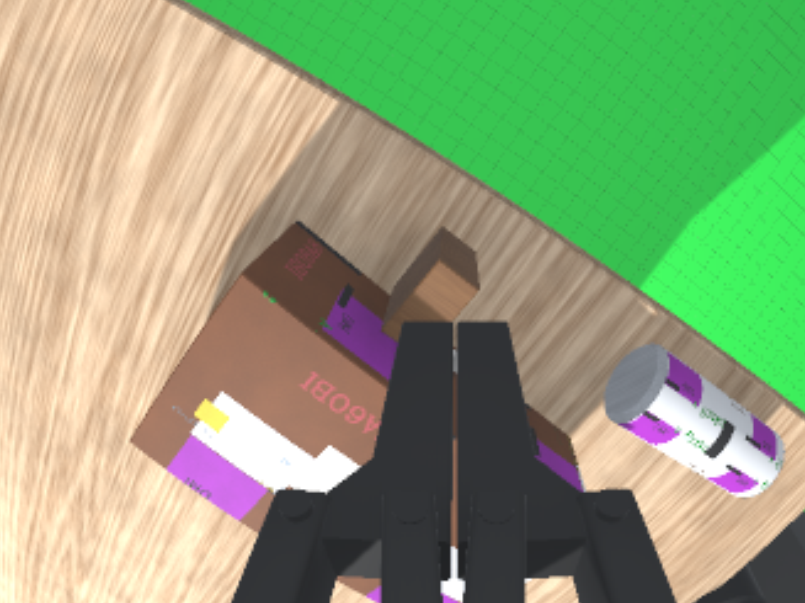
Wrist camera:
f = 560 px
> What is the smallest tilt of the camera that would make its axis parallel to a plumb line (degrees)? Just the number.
23
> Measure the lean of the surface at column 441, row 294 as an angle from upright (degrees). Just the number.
90
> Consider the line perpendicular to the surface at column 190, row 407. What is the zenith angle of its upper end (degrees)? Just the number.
0
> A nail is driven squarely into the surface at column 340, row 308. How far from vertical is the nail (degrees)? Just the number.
90
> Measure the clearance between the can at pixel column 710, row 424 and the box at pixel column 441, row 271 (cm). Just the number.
11.5
